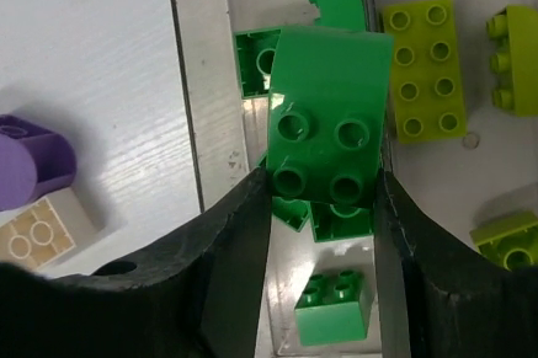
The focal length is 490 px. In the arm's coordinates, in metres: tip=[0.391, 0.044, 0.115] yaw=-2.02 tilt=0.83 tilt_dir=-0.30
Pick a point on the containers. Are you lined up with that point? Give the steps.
Containers: pixel (184, 51)
Spot straight below the gripper: (322, 181)
Error right in the picture ≈ -0.065 m
Error up in the picture ≈ 0.044 m
Picture right, in the arm's axes = (cos(yaw), sin(yaw)) = (cos(-2.02), sin(-2.02)) = (-0.434, -0.901)
Picture up, in the arm's axes = (-sin(yaw), cos(yaw)) = (0.901, -0.434)
Move = error right × picture right + error up × picture up = -0.065 × (-0.434, -0.901) + 0.044 × (0.901, -0.434) = (0.068, 0.039) m
Target = tip + move = (0.391, 0.044) + (0.068, 0.039) = (0.459, 0.083) m
Length of the move = √(0.068² + 0.039²) = 0.078 m
Lined up (within 0.02 m)? 0.078 ≥ 0.02, so no
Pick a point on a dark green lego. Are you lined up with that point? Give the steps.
Dark green lego: pixel (328, 118)
Spot straight below the gripper: (322, 181)
Error right in the picture ≈ 0.004 m
Error up in the picture ≈ 0.020 m
Picture right, in the arm's axes = (cos(yaw), sin(yaw)) = (cos(-2.02), sin(-2.02)) = (-0.434, -0.901)
Picture up, in the arm's axes = (-sin(yaw), cos(yaw)) = (0.901, -0.434)
Move = error right × picture right + error up × picture up = 0.004 × (-0.434, -0.901) + 0.020 × (0.901, -0.434) = (0.016, -0.012) m
Target = tip + move = (0.391, 0.044) + (0.016, -0.012) = (0.407, 0.032) m
Length of the move = √(0.016² + (-0.012)²) = 0.02000 m
Lined up (within 0.02 m)? 0.02000 ≥ 0.02, so no
